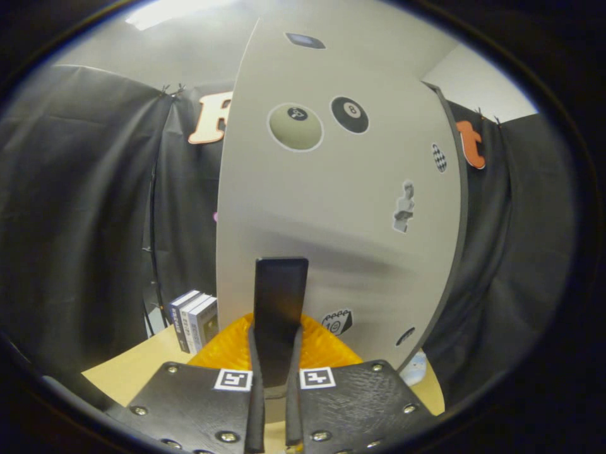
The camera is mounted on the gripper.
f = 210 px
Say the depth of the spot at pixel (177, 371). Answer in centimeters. 5.3
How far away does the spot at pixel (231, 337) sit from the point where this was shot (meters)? 0.097
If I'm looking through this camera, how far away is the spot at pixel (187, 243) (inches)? 30.2
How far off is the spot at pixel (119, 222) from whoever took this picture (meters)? 0.615
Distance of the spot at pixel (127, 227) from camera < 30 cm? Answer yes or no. no
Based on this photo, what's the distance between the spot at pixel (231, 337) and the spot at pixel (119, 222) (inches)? 35.2
